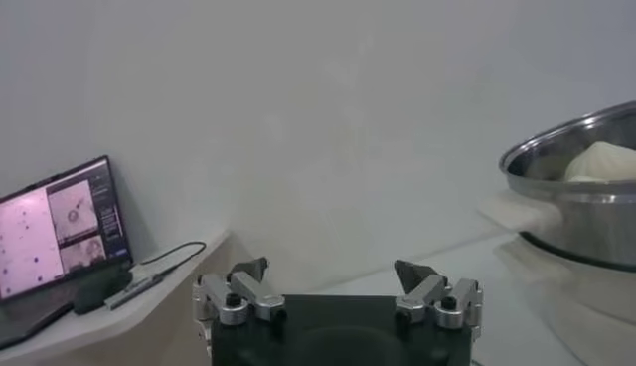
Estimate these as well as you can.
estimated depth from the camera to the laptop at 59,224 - 772 mm
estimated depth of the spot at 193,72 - 710 mm
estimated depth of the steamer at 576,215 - 274 mm
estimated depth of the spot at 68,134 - 777 mm
